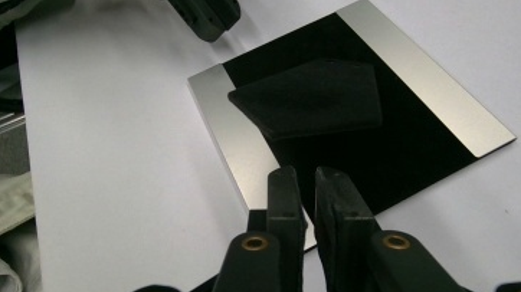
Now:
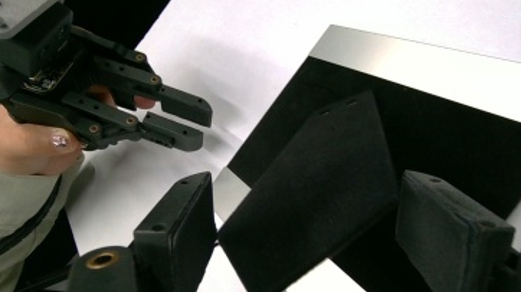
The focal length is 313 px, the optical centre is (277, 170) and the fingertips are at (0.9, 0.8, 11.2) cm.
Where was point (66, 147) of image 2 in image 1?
out of view
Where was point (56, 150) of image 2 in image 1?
out of view
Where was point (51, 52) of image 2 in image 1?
out of view
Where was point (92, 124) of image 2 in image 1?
out of view
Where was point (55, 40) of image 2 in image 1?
out of view
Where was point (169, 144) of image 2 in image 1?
[189, 20]
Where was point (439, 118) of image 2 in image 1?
[409, 110]
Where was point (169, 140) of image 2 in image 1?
[192, 17]
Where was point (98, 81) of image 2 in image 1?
out of view
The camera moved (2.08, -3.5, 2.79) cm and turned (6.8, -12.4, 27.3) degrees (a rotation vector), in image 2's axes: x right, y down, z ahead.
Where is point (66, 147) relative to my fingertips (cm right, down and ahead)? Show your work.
In image 1: out of view, so can't triangulate
Depth ≈ 21.6 cm
Right of the camera = (x - centre x) · depth / focal length = (66 - 277) · 21.6 / 313 = -14.6 cm
Down from the camera = (y - centre y) · depth / focal length = (147 - 170) · 21.6 / 313 = -1.6 cm
Offset = (right, down, depth) - fingertips = (-14.6, -1.6, 21.6) - (0.9, 0.8, 11.2) = (-15.5, -2.4, 10.4) cm
Would the fingertips close on that exact spot? no
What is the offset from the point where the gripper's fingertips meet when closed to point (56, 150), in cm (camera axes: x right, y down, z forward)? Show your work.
In image 1: out of view, so can't triangulate
Depth ≈ 21.9 cm
Right of the camera = (x - centre x) · depth / focal length = (56 - 277) · 21.9 / 313 = -15.5 cm
Down from the camera = (y - centre y) · depth / focal length = (150 - 170) · 21.9 / 313 = -1.4 cm
Offset = (right, down, depth) - fingertips = (-15.5, -1.4, 21.9) - (0.9, 0.8, 11.2) = (-16.4, -2.2, 10.7) cm
Would the fingertips close on that exact spot? no
